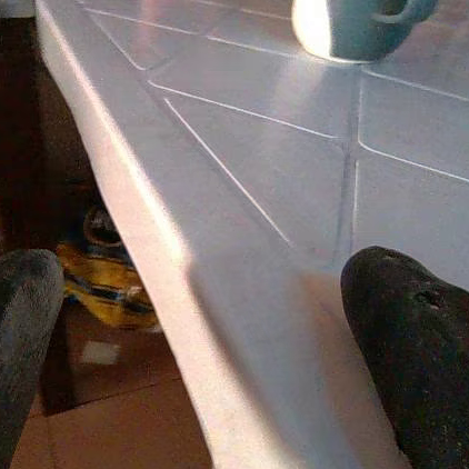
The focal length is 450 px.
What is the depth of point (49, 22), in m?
0.30
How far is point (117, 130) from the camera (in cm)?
18.3
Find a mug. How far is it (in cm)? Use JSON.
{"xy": [346, 21], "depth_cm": 24.9}
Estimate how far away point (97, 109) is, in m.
0.20
